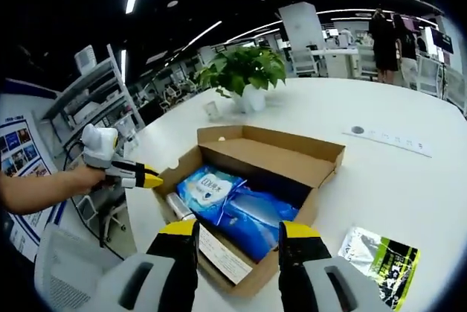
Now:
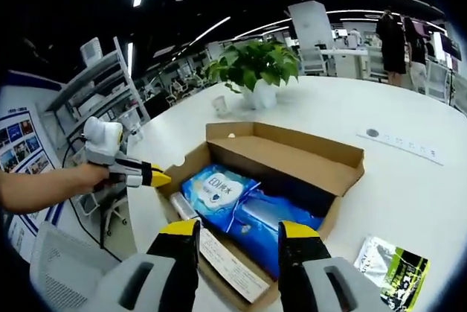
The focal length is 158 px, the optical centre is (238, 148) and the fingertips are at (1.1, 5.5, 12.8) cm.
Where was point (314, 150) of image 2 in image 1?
[297, 149]
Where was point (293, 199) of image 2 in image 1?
[275, 193]
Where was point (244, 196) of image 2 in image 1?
[232, 192]
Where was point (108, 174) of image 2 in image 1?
[104, 176]
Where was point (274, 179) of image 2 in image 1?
[258, 176]
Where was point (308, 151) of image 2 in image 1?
[291, 150]
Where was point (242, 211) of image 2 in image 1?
[230, 205]
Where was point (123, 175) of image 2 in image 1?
[117, 177]
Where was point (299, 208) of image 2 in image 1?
[281, 201]
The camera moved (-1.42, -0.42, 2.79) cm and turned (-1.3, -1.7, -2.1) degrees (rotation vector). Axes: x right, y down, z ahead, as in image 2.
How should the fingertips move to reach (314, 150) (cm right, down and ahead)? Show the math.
Same point in image 1: (297, 149)
Lens distortion: too large to triangulate
Depth by eye ≈ 31.0 cm
Right of the camera ≈ 16.3 cm
Down from the camera ≈ 0.5 cm
From the fingertips = (right, down, depth) - fingertips = (16.3, 0.5, 31.0) - (1.1, 5.5, 12.8) = (15.2, -5.0, 18.2) cm
Would closing now pinch that exact spot? no
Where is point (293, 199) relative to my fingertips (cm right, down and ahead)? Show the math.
Same point in image 1: (275, 193)
Lens distortion: too large to triangulate
Depth by eye ≈ 20.0 cm
Right of the camera ≈ 7.6 cm
Down from the camera ≈ 7.0 cm
From the fingertips = (right, down, depth) - fingertips = (7.6, 7.0, 20.0) - (1.1, 5.5, 12.8) = (6.5, 1.5, 7.2) cm
Would closing now pinch that exact spot? no
